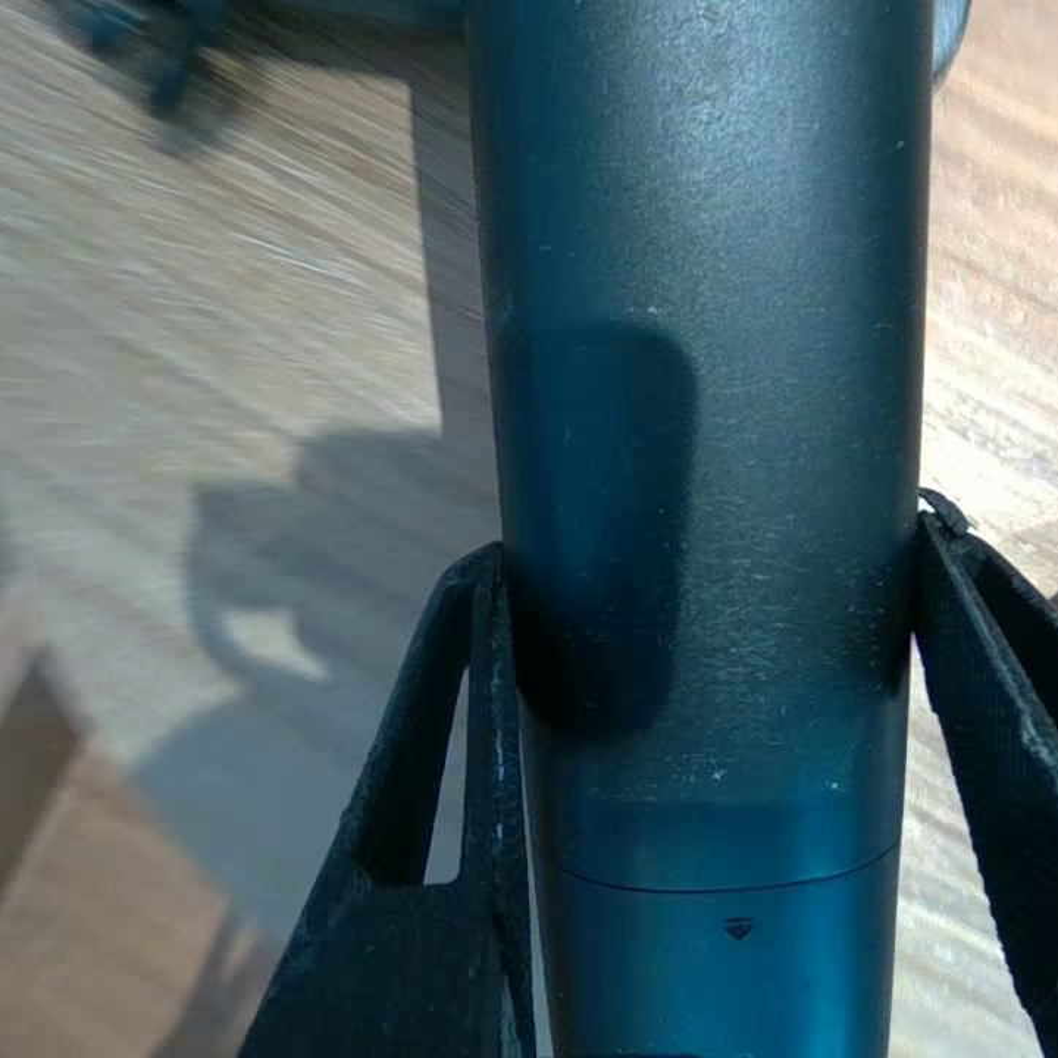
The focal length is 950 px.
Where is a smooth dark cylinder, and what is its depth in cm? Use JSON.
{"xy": [706, 127], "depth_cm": 8.8}
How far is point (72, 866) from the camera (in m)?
0.292
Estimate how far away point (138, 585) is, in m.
0.196
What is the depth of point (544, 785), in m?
0.111
